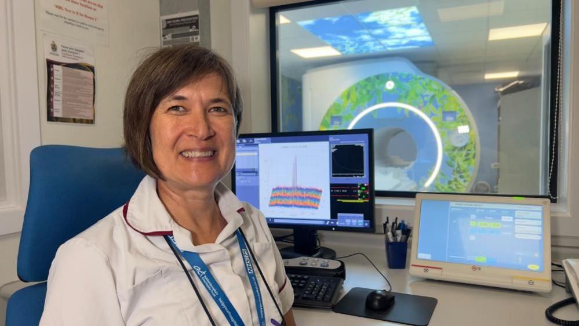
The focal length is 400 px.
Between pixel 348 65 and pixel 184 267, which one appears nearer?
pixel 184 267

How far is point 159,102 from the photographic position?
0.91 meters

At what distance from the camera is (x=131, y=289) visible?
78cm

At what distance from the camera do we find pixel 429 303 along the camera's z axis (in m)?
1.13

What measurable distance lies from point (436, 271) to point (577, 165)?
70 centimetres

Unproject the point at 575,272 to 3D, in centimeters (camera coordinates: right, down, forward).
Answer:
(82, 31, 115)

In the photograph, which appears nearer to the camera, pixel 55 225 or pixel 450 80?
pixel 55 225

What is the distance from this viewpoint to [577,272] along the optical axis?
1.14m

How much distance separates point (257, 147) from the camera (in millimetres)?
1633

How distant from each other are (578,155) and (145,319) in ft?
5.09

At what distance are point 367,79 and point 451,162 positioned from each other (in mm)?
580

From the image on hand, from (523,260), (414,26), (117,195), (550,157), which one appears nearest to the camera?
(117,195)

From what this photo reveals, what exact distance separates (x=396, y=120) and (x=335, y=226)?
2.37ft

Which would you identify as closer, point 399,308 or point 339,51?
point 399,308

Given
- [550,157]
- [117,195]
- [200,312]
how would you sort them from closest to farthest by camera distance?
1. [200,312]
2. [117,195]
3. [550,157]

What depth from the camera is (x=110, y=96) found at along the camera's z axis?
1534 mm

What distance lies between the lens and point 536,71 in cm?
174

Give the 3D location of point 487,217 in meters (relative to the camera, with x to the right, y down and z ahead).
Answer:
(0.65, 0.18, 1.30)

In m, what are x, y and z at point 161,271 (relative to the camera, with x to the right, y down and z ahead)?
(-0.26, 0.22, 0.82)

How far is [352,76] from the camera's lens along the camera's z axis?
6.86 feet

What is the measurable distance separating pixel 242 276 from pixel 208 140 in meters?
0.33

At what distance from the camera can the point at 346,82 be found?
6.92 feet

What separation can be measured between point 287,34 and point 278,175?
3.18 ft
